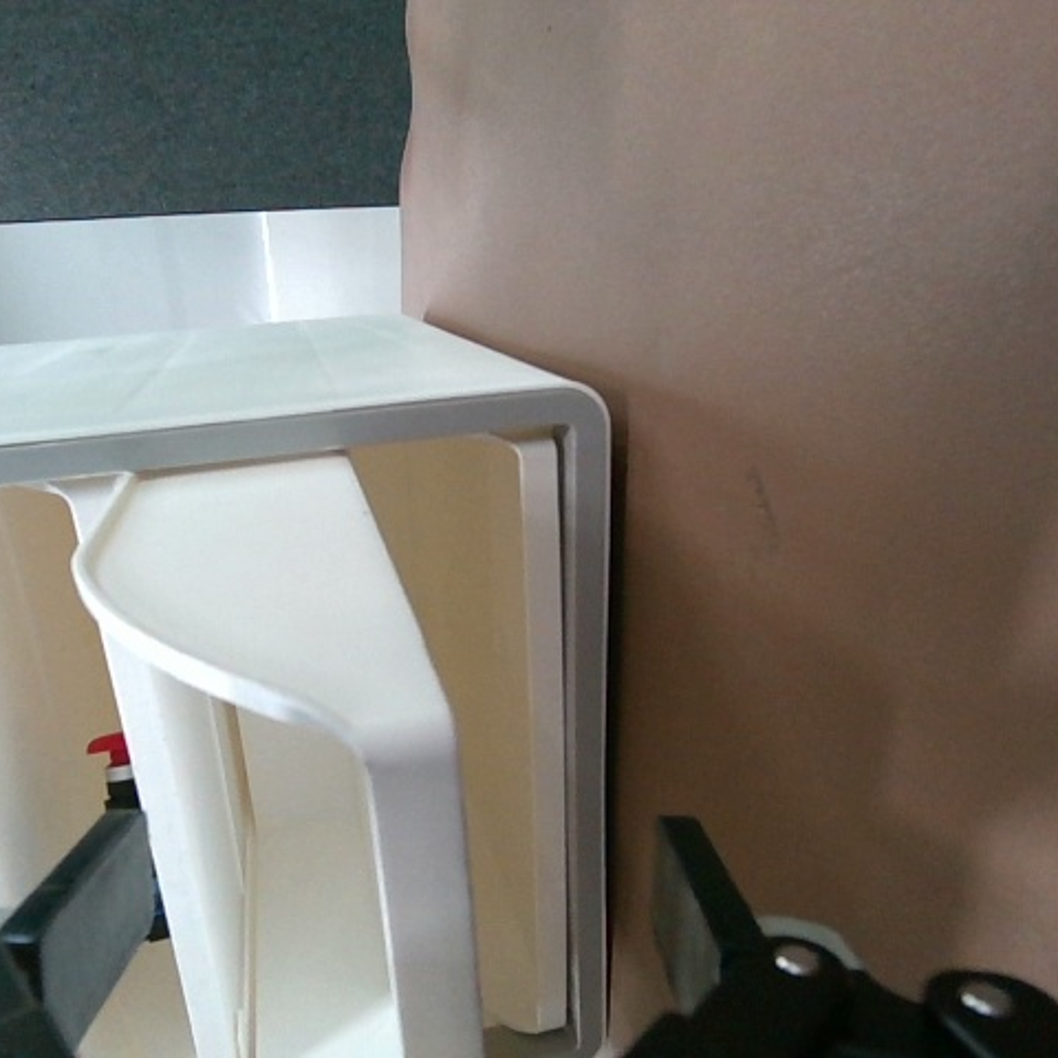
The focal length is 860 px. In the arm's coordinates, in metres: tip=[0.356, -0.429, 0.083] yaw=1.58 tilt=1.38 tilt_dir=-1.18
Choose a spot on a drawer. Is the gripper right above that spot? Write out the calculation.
Drawer: at (318, 640)
Going straight down, the gripper lands at: (818, 784)
Error right in the picture ≈ -0.007 m
Error up in the picture ≈ 0.049 m
Picture right, in the arm's axes = (cos(yaw), sin(yaw)) = (cos(1.58), sin(1.58)) = (-0.009, 1.000)
Picture up, in the arm's axes = (-sin(yaw), cos(yaw)) = (-1.000, -0.009)
Move = error right × picture right + error up × picture up = -0.007 × (-0.009, 1.000) + 0.049 × (-1.000, -0.009) = (-0.049, -0.007) m
Goal = tip + move = (0.356, -0.429) + (-0.049, -0.007) = (0.307, -0.436) m
Distance to move = √((-0.049)² + (-0.007)²) = 0.049 m
Lined up (within 0.02 m)? 0.049 ≥ 0.02, so no
